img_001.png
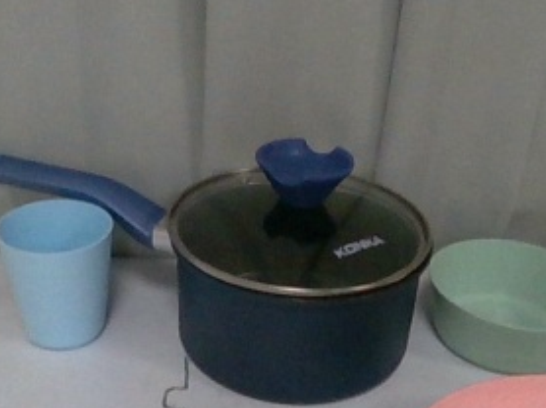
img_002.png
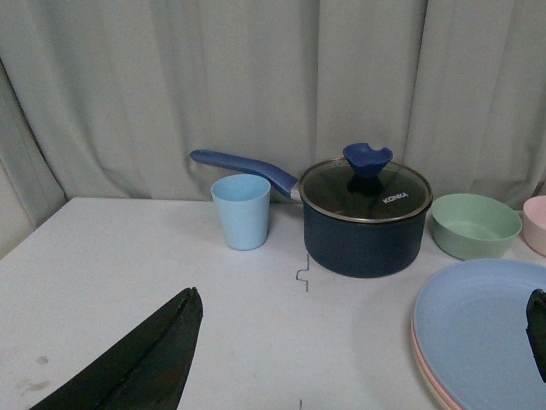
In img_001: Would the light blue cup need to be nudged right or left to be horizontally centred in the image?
right

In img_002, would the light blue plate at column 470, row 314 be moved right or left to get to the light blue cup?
left

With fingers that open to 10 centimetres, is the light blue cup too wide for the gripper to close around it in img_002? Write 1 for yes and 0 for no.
0

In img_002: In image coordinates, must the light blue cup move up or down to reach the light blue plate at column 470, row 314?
down

